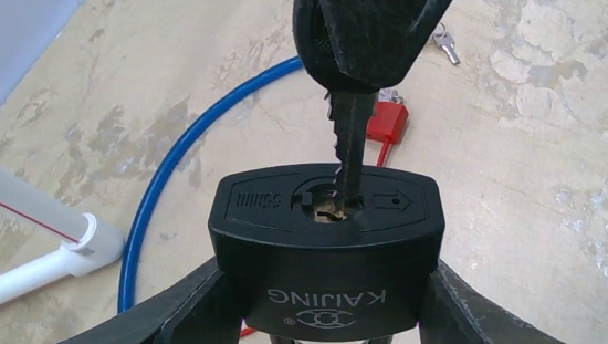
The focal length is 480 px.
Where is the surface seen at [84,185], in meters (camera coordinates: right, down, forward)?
(-0.222, 0.014, 0.510)

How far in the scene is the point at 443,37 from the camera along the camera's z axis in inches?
17.52

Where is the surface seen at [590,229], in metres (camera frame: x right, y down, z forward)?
(0.204, 0.041, 0.315)

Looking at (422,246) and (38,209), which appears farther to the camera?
(38,209)

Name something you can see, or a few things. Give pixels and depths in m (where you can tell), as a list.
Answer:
- bench (544, 160): 0.353 m
- black padlock (326, 237): 0.108 m
- blue cable (174, 165)
- small loose key (444, 45): 0.440 m
- red tag (388, 122): 0.397 m

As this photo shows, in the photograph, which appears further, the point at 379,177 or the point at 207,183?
the point at 207,183

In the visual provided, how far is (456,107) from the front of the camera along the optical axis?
0.405m

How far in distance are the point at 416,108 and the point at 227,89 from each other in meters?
0.206

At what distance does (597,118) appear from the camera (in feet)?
1.163

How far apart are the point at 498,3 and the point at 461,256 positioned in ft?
0.865

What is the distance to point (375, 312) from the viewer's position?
0.119 m

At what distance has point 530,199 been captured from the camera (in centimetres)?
34.1

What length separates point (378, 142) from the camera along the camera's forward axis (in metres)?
0.412

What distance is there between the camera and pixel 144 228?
17.68 inches

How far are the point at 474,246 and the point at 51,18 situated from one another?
0.658 metres

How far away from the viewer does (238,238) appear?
110mm

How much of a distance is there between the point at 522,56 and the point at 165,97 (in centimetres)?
36.9

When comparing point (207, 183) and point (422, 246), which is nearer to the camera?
point (422, 246)
